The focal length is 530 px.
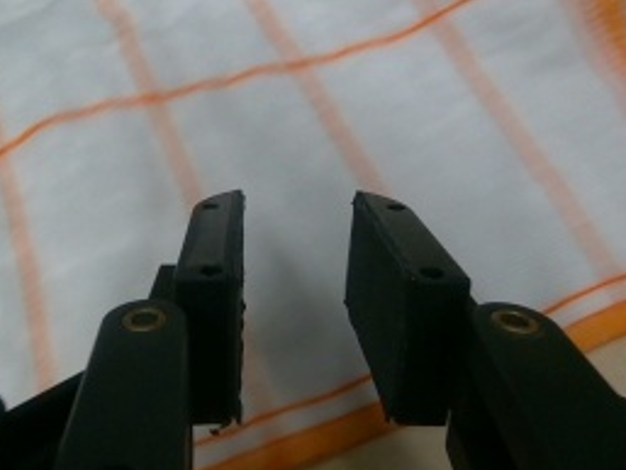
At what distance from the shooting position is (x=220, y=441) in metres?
0.114

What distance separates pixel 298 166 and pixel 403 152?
2.9 cm

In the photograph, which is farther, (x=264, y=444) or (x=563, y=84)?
(x=563, y=84)

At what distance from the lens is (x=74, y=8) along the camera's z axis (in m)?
0.157

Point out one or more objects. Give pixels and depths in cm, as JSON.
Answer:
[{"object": "cloth", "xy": [35, 105], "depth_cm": 14.1}]

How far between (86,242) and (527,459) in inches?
4.22

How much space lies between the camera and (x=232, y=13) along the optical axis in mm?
162

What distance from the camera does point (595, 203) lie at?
0.485 ft

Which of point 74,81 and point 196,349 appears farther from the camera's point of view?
point 74,81

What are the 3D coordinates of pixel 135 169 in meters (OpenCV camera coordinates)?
(-0.048, -0.018, 0.137)

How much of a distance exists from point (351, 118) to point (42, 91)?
9.0 cm

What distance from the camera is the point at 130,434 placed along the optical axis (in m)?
0.050

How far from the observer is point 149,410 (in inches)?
2.11

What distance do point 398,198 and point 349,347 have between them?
0.137ft

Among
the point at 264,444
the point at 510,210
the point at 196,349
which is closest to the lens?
the point at 196,349

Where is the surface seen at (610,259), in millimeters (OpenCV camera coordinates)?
(73, 6, 142)

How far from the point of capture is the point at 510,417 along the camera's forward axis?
0.199ft

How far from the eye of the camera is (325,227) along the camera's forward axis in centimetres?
13.6
